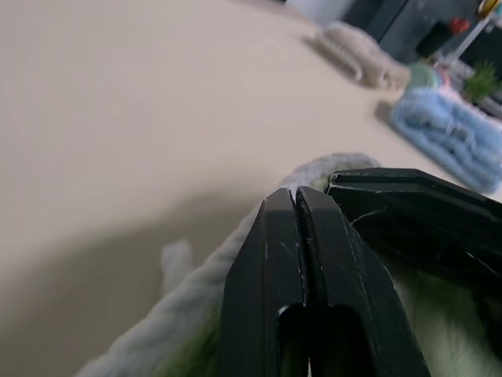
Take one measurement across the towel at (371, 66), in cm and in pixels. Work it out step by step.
Physical span: about 14.5 cm
Endpoints: (327, 28), (398, 89)
Apparent span = sqrt((398 - 327)^2 + (89 - 28)^2) = 94 px
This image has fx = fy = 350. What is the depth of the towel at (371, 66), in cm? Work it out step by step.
Depth = focal length * physical span / apparent span = 350 * 14.5 / 94 = 54.0 cm
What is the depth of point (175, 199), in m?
0.141
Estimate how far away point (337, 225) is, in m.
0.073
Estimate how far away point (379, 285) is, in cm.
6.1
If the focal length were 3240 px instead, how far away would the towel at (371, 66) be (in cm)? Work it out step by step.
Depth = focal length * physical span / apparent span = 3240 * 14.5 / 94 = 499.8 cm
